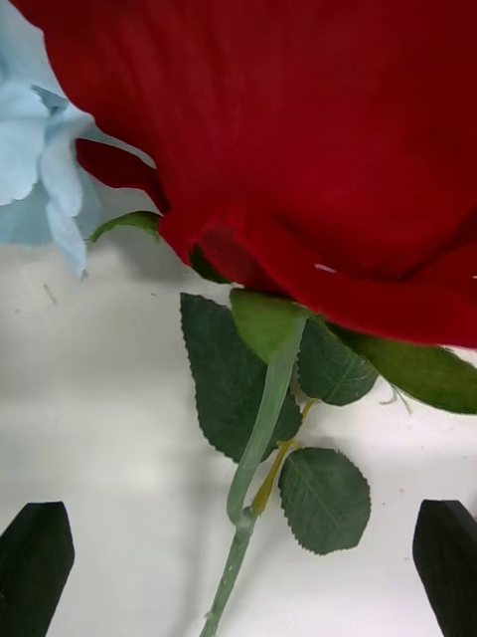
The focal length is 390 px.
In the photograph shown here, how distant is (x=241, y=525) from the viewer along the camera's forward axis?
149mm

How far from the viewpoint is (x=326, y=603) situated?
166mm

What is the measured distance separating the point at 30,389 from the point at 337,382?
105 mm

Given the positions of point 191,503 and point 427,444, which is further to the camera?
point 191,503

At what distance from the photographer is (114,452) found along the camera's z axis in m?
0.145

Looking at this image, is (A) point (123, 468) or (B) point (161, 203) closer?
(B) point (161, 203)

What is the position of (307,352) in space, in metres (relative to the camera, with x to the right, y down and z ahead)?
(0.022, 0.010, 0.116)

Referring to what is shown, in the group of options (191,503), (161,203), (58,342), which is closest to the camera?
(161,203)

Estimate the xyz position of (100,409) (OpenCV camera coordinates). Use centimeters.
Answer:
(-4.7, 3.2, 13.8)

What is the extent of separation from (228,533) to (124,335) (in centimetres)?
9.2

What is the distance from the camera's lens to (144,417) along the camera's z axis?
0.451ft

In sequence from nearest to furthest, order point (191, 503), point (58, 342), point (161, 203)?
point (161, 203), point (58, 342), point (191, 503)

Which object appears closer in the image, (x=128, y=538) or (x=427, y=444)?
(x=427, y=444)

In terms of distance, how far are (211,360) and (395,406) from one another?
0.062 m

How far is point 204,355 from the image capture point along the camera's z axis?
0.386ft

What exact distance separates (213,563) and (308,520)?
0.058 m

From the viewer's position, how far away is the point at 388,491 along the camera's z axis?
0.459ft

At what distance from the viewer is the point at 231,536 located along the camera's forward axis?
0.156 metres

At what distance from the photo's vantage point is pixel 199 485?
0.147 metres

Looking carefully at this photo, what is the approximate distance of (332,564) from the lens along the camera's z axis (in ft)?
0.515

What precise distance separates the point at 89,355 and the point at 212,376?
1.71 inches

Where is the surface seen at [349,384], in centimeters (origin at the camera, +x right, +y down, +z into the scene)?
(3.5, 1.9, 11.7)

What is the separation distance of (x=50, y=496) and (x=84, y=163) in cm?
13.1
